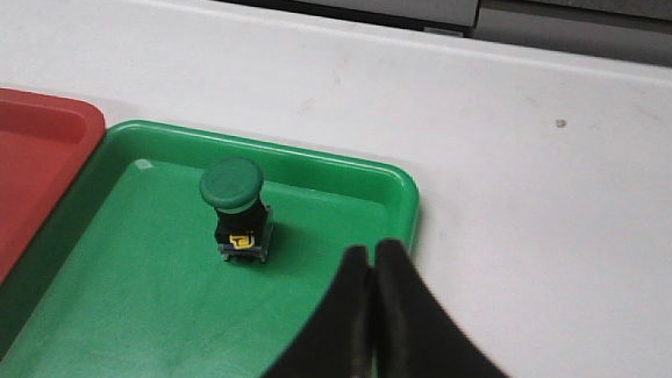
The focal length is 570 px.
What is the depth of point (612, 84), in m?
0.519
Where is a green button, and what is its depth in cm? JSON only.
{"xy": [230, 184], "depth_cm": 34.8}
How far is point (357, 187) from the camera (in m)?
0.430
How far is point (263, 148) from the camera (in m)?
0.434
